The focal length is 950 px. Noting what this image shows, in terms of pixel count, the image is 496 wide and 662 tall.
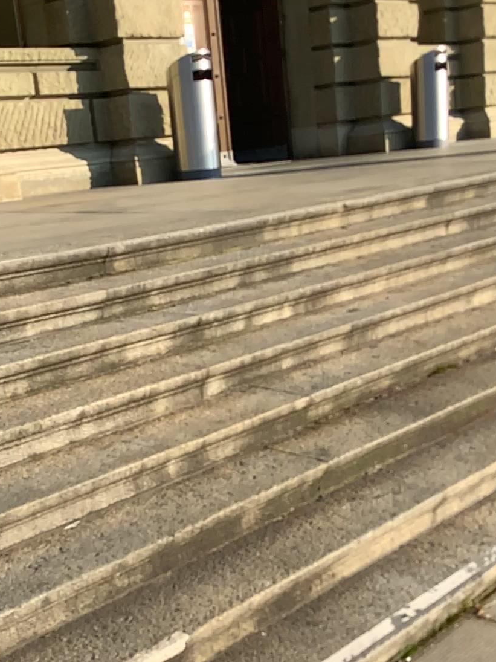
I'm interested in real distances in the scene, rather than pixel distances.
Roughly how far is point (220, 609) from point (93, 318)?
1.74 metres

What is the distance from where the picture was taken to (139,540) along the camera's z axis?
2.96m

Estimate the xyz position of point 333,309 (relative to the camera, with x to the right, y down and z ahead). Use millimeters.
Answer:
(431, -105, 4804)

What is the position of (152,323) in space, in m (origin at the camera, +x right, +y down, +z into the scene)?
(-0.42, -0.03, 4.23)

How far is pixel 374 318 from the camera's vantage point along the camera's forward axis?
477 cm

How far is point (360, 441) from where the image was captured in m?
3.70

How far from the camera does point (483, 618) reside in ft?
9.88

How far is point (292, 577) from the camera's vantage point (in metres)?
2.94

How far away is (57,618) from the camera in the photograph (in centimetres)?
263

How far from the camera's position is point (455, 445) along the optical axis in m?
3.85

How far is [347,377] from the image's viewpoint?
4.13 m

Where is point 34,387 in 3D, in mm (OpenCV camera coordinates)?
(-796, 209, 3551)

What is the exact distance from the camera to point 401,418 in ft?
12.8
